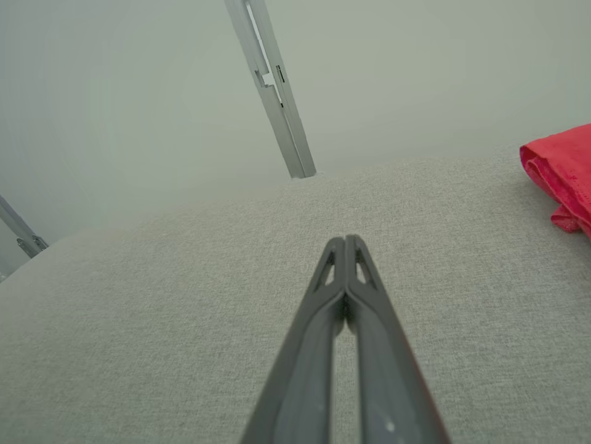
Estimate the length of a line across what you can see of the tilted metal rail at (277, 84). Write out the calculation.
True size ≈ 7.6 cm
Opposite edges: (258, 91), (289, 81)
Size in the image = √((289 − 258)² + (91 − 81)²) = 33 px
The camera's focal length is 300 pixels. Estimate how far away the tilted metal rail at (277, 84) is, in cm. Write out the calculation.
Distance from the camera = focal length × true size / size in the image = 300 × 7.6 / 33 = 69.1 cm
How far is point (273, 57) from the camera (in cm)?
64.9
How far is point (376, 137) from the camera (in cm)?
72.3
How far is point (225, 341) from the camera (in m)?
0.23
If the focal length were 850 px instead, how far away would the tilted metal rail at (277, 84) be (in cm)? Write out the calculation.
Distance from the camera = focal length × true size / size in the image = 850 × 7.6 / 33 = 195.8 cm
